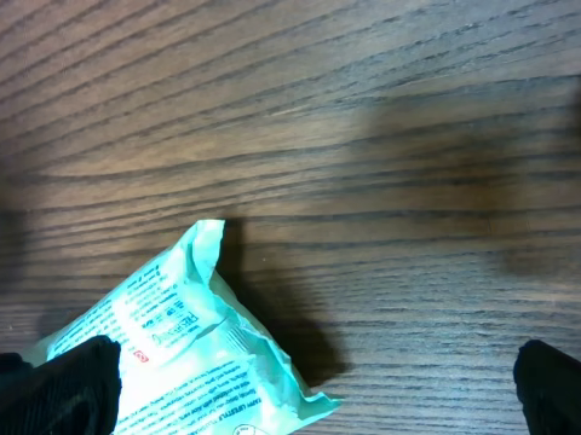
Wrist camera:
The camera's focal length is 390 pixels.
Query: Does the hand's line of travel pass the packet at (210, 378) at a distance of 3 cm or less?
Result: no
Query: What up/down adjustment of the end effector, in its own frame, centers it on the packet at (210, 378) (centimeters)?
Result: down by 3.2 cm
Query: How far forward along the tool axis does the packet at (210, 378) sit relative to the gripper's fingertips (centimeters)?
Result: 2.3 cm
